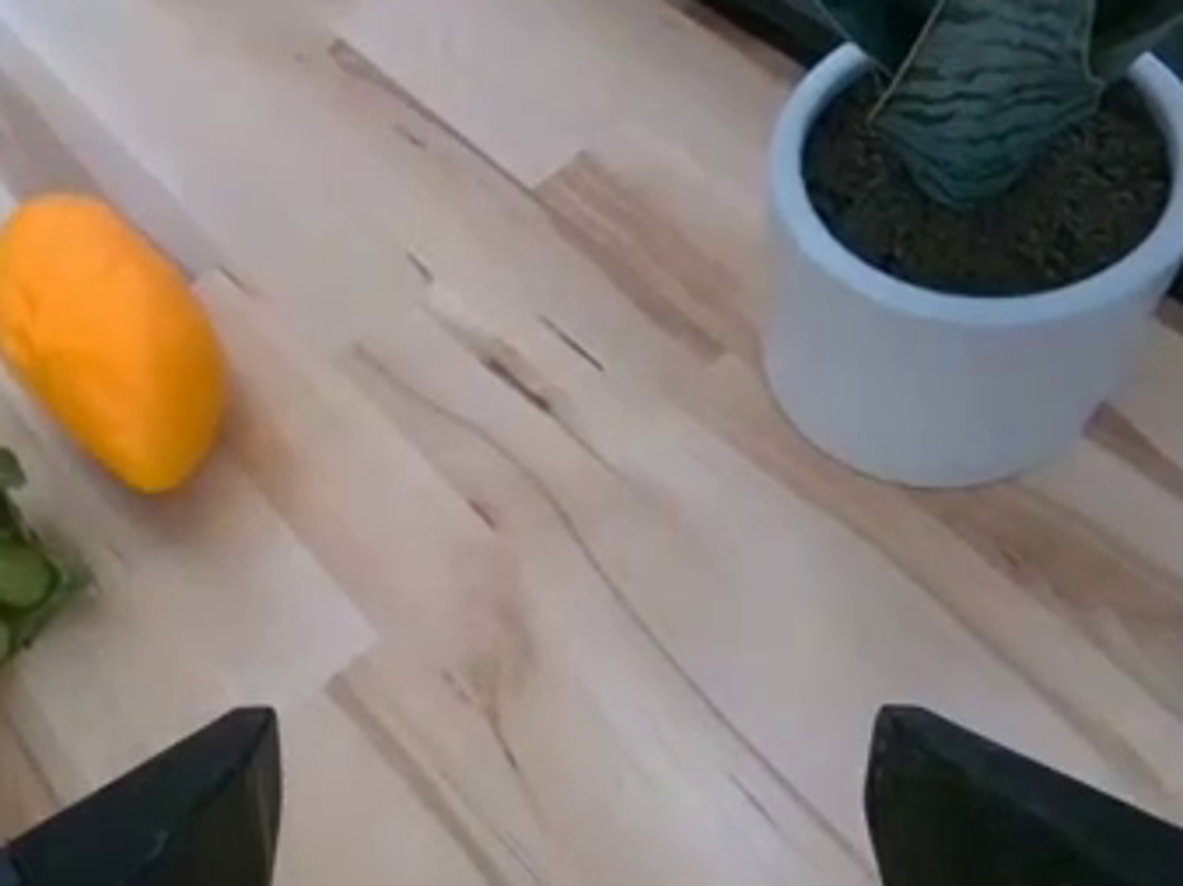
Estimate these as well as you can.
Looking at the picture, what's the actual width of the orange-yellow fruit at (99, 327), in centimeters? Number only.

5.2

